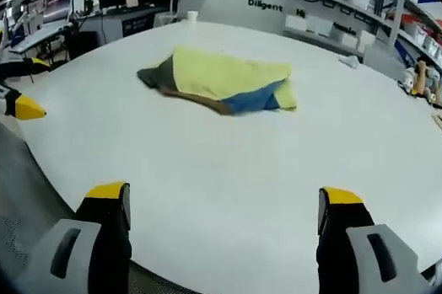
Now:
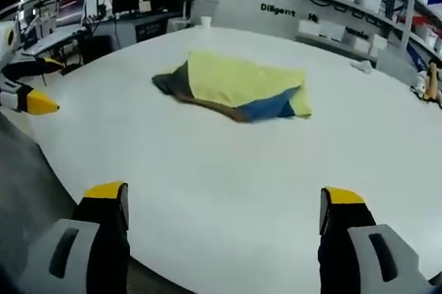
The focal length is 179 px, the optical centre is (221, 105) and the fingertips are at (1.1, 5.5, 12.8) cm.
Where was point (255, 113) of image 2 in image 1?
[239, 106]
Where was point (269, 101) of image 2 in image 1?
[254, 94]
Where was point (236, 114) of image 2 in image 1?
[221, 107]
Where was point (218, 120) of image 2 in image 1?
[204, 114]
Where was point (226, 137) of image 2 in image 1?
[212, 131]
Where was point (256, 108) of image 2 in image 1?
[241, 101]
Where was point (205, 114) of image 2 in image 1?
[190, 107]
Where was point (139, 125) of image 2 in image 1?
[125, 120]
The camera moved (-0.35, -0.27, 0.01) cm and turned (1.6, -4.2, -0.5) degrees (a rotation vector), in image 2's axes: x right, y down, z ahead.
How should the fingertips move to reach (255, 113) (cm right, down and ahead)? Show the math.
In image 1: (239, 106)
Lens distortion: small
Corrected for the turn = (239, 106) rotated by (-1.6, 4.2, 0.5) degrees = (252, 111)
Shift in x = 252 - 255 = -3 px, too small to triangulate
Estimated depth ≈ 31.3 cm
Right of the camera = (x - centre x) * depth / focal length = (255 - 221) * 31.3 / 179 = 5.9 cm
Down from the camera = (y - centre y) * depth / focal length = (113 - 105) * 31.3 / 179 = 1.4 cm
Offset = (right, down, depth) - fingertips = (5.9, 1.4, 31.3) - (1.1, 5.5, 12.8) = (4.8, -4.1, 18.5) cm
Between the fingers? no
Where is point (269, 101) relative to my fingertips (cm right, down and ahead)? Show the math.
In image 1: (254, 94)
Lens distortion: small
Corrected for the turn = (254, 94) rotated by (-1.6, 4.2, 0.5) degrees = (268, 99)
Shift in y = 99 - 101 = -2 px, too small to triangulate
Estimated depth ≈ 33.9 cm
Right of the camera ≈ 9.4 cm
Down from the camera ≈ -0.8 cm
Offset = (right, down, depth) - fingertips = (9.4, -0.8, 33.9) - (1.1, 5.5, 12.8) = (8.3, -6.3, 21.1) cm
Between the fingers? no
